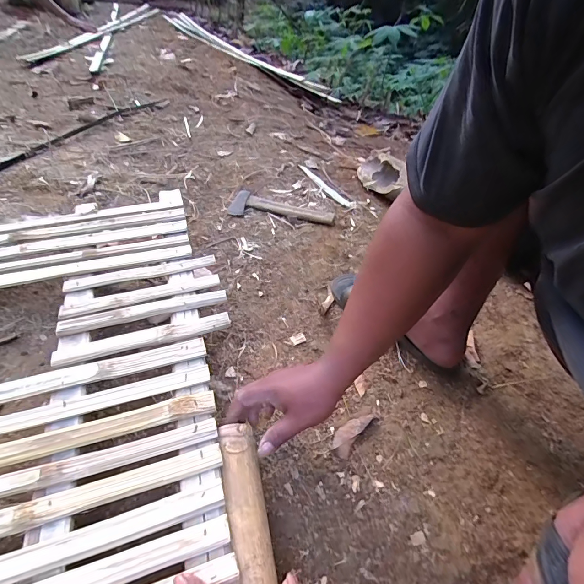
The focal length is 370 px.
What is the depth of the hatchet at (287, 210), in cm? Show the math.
Opposite edges: (228, 206), (335, 217)
Physical size ~ 28.4 cm
Apparent size = sqrt((335 - 228)**2 + (217 - 206)**2) = 108 px
Distance = focal length * physical size / apparent size = 370 * 28.4 / 108 = 97.3 cm
